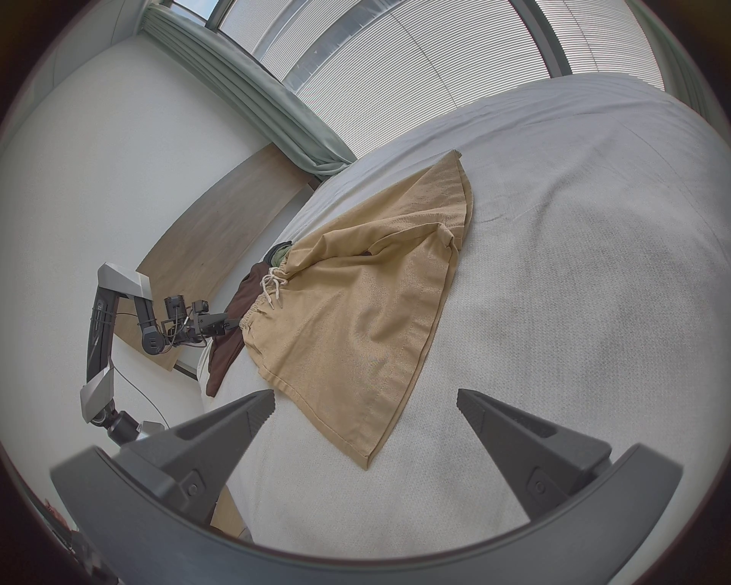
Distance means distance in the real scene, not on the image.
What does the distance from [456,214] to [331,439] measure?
0.857ft

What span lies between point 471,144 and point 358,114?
1004 millimetres

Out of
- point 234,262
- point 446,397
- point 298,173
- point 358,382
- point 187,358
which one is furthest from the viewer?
point 298,173

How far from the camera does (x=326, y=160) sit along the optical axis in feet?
3.78

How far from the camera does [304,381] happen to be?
9.08 inches

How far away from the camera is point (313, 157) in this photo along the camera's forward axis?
1122 mm

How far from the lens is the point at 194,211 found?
0.76 meters

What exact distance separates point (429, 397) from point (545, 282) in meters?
0.12

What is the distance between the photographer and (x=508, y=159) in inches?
8.84

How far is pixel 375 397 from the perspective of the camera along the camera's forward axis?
15.8cm

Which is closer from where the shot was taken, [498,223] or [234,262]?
[498,223]

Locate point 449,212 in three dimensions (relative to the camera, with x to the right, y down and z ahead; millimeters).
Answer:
(94, -89, 200)

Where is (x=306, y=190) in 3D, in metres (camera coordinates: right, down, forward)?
(-0.414, -0.724, 1.269)

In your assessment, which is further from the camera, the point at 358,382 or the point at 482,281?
the point at 358,382

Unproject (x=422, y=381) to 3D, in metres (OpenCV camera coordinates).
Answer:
(0.045, 0.069, 0.144)

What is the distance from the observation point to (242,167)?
3.096 ft

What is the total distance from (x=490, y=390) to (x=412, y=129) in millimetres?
1207

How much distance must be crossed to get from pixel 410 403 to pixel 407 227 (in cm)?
17.2

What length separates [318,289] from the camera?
0.34m

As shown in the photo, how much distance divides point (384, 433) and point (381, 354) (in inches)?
2.81

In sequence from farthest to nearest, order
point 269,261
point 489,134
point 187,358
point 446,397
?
point 187,358 → point 269,261 → point 489,134 → point 446,397

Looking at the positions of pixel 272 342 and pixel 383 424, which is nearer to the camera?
pixel 383 424

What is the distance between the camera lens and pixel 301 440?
0.576 feet
